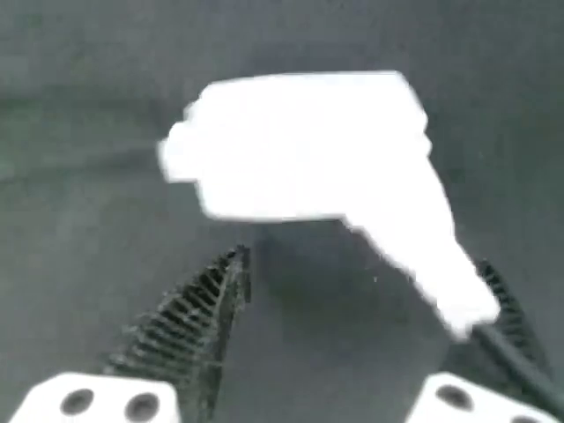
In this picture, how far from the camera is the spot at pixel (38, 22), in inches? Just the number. 4.1
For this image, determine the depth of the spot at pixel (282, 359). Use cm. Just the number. 14.5
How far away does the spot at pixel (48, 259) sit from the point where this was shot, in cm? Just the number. 12.6
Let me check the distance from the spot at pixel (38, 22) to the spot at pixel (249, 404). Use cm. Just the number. 14.1
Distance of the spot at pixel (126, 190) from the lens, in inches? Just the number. 4.7
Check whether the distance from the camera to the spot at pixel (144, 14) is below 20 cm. Yes
